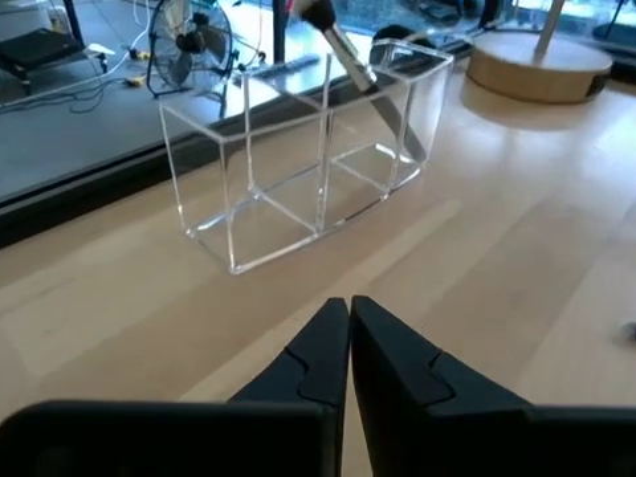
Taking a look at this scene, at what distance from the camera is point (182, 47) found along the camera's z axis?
2.324m

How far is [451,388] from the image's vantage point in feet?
0.203

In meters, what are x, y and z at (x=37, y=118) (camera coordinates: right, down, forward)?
(-1.461, -0.625, 2.158)

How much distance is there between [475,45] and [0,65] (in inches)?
117.43

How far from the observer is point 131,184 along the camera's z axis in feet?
0.912

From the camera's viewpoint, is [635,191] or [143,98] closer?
[635,191]

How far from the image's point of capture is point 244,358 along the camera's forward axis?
18.6cm

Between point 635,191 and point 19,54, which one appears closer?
point 635,191

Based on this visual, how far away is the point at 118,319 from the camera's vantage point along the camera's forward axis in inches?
7.79

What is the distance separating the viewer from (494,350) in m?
0.199

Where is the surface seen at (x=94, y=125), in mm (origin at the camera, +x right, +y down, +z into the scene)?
(-1142, -578, 2135)

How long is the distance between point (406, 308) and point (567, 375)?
7.4 cm

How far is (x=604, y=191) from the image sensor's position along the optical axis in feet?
1.038

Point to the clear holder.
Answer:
[308,153]

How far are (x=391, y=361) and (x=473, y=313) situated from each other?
0.160 meters

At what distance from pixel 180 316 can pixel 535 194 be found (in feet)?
0.828

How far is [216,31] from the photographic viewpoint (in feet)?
7.457

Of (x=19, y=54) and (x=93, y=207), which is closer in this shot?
(x=93, y=207)
